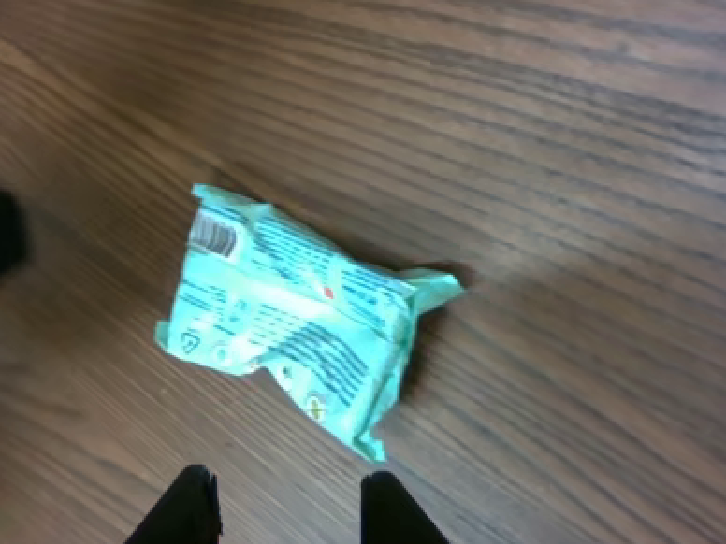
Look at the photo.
**Question:** quick q: the spot at pixel x=418, y=460 under 41 centimetres from the cam? Yes or no?
**Answer:** Yes.

**Question:** I want to know how far the spot at pixel x=622, y=273 is from the camera. Round it. Don't use digits.
**Answer:** Twenty-two centimetres.

**Question:** How far does the spot at pixel x=356, y=240 lie from the point of view of this shot? Round it. Don't use digits.
**Answer:** Twenty-five centimetres.

**Question:** What's the range from the camera to the spot at pixel x=94, y=88? Round it. Don't use digits.
**Answer:** Twenty-nine centimetres.

